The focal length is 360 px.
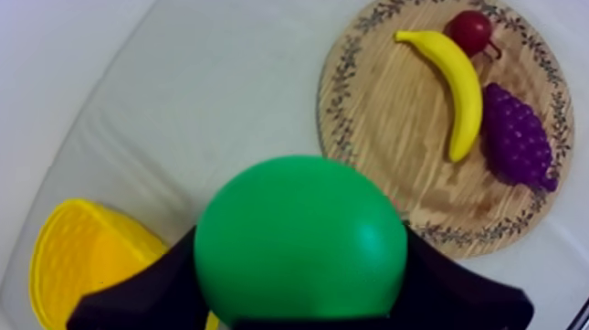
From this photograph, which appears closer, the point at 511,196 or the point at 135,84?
the point at 511,196

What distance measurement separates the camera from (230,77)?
411 millimetres

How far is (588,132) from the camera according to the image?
34.4cm

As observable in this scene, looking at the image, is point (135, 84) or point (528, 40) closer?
point (528, 40)

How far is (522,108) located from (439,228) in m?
0.16

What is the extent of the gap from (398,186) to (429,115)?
8.8 centimetres

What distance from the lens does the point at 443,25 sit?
0.37m

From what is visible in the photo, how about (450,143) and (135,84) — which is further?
(135,84)

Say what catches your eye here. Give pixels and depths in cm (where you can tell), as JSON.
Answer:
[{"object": "green pear", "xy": [301, 238]}, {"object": "basket", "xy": [78, 266], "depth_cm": 39.5}]

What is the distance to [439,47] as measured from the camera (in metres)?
0.35

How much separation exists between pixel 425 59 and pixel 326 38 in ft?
0.39

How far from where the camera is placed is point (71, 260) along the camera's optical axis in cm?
38.2

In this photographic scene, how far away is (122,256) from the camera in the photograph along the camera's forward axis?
414 mm

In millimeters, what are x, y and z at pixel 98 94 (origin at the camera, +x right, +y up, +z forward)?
(-279, 100, 440)

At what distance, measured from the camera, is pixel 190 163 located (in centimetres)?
41.7

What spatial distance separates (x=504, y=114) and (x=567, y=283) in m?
0.25

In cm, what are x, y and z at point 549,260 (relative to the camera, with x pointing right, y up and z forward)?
(32.4, -12.1, 35.0)

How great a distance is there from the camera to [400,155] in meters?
0.38
